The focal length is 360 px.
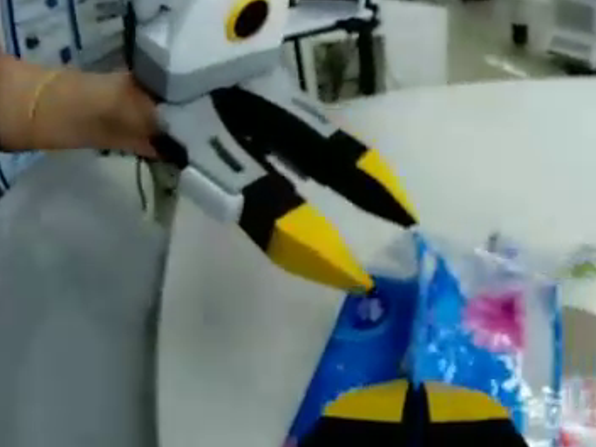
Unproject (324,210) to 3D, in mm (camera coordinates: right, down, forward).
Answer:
(27, -13, 365)

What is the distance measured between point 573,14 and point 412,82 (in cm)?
159.2

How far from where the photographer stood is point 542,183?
32.6 cm

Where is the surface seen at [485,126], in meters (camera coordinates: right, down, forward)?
(0.260, -0.143, 0.448)

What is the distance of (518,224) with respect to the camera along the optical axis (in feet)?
0.944

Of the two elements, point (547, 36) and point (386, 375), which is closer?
point (386, 375)

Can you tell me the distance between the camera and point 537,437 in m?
0.090

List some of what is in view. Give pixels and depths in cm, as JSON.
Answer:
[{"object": "cup", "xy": [591, 302], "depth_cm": 13.1}, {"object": "blue bag", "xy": [435, 327], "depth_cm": 11.9}]

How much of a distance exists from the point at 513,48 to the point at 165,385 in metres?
4.903

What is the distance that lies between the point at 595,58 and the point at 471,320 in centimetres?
288.0

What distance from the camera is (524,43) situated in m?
3.528

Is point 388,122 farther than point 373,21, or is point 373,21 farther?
point 373,21

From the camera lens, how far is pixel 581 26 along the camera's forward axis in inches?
68.72

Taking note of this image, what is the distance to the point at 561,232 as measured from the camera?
0.265 metres

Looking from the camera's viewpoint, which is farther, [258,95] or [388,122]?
[388,122]

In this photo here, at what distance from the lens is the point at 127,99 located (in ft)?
0.606

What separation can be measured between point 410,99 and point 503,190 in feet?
0.987

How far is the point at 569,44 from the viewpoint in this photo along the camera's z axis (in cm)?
191.1
